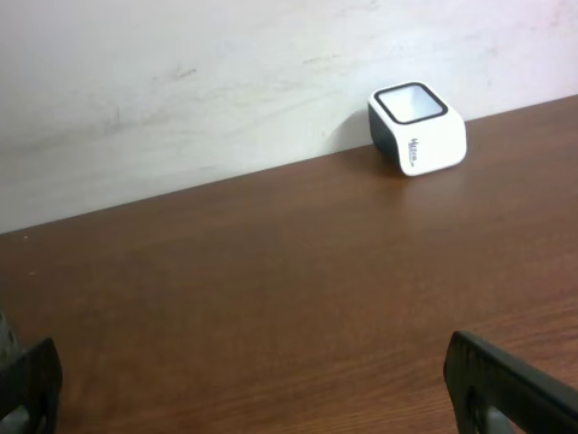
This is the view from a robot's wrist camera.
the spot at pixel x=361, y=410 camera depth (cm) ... 26.2
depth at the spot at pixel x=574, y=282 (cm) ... 32.8
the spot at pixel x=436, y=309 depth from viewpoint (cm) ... 32.8
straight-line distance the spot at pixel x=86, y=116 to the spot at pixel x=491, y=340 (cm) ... 56.7
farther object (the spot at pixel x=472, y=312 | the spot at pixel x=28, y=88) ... spot at pixel x=28, y=88
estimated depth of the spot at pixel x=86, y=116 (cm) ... 55.1
